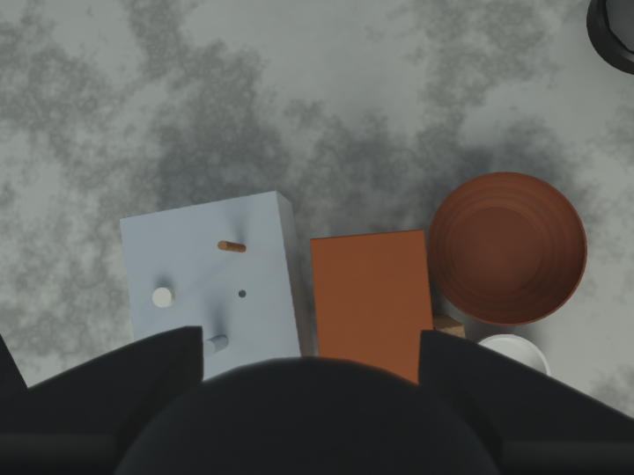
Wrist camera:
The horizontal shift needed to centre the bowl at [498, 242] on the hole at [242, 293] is 0.19 metres.
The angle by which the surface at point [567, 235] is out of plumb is 38°.
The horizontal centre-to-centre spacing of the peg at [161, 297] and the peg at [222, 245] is 0.06 metres.
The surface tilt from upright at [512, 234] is 90°.
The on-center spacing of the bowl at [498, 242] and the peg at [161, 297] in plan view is 0.24 metres.
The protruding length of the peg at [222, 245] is 0.04 metres.
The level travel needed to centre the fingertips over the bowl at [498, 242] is 0.12 metres.
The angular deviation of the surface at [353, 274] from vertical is 90°.
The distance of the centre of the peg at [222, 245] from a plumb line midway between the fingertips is 0.08 metres.
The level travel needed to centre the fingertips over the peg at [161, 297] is 0.13 metres.
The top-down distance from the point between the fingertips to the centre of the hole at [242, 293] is 0.07 metres.
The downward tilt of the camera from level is 82°.
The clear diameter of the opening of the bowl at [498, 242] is 0.11 metres.
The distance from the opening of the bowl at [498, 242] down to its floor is 0.03 metres.
